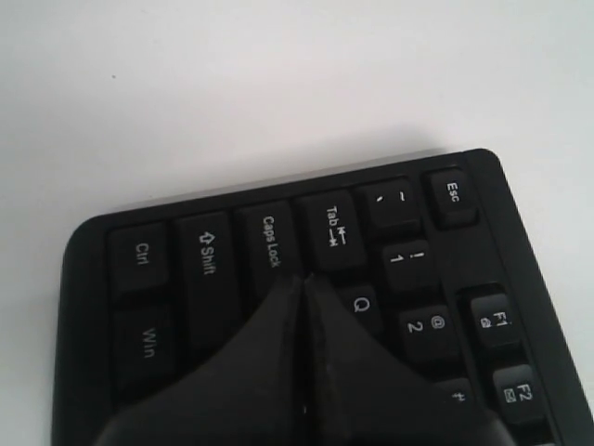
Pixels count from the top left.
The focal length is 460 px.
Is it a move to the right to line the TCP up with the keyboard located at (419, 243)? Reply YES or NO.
YES
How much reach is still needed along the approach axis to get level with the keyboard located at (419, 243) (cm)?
2.0 cm
